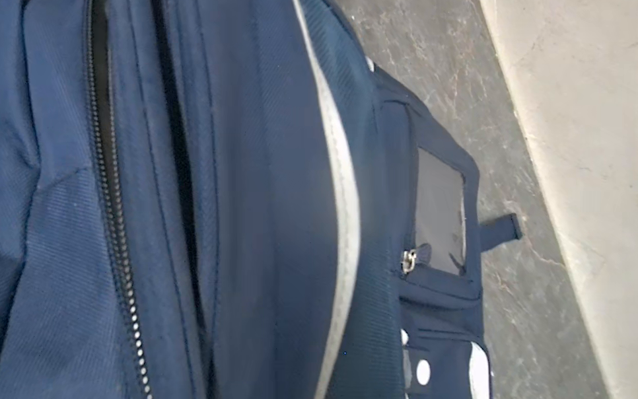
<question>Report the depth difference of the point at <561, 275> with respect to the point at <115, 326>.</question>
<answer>My estimate is 18.8 inches.</answer>
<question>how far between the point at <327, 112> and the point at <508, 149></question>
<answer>I'd say 17.1 inches.</answer>
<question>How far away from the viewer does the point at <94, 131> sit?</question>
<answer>I'd say 3.8 inches.</answer>
